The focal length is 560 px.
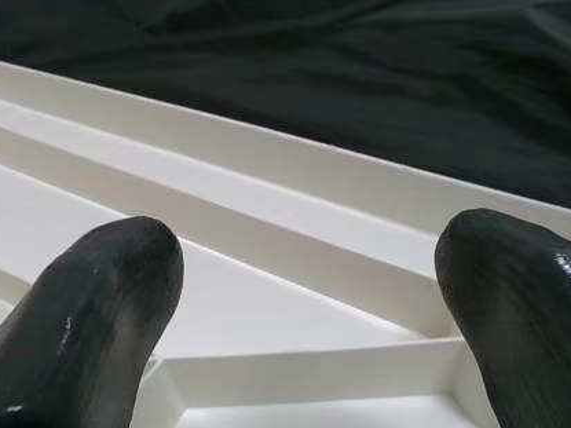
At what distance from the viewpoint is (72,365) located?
0.06 metres

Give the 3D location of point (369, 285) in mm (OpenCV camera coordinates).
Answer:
(29, 25, 194)

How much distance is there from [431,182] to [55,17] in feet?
1.12

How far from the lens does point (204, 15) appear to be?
39.0cm

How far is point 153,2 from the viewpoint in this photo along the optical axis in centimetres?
41.2

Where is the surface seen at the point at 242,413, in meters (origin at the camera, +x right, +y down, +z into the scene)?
(-0.013, 0.062, 0.174)

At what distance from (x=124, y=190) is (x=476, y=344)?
0.632ft

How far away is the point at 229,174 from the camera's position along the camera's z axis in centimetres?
26.6

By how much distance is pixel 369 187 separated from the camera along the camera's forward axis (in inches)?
8.96

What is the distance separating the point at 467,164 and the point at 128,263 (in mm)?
211

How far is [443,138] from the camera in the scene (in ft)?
0.91

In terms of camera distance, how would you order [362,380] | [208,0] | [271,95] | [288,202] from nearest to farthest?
[362,380] < [288,202] < [271,95] < [208,0]

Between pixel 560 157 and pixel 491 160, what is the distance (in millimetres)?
32

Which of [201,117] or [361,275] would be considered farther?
[201,117]

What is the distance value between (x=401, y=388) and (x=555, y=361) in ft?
0.35

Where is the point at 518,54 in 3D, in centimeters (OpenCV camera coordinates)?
(13.6, -9.4, 33.1)

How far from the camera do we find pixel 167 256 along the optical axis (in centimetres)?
9.5

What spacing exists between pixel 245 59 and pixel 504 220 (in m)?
0.29

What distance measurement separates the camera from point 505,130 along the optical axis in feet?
0.92

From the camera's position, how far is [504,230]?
0.09 metres

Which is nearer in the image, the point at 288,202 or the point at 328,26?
the point at 288,202

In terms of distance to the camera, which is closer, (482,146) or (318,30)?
(482,146)

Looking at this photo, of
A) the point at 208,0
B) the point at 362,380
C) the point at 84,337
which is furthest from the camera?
the point at 208,0
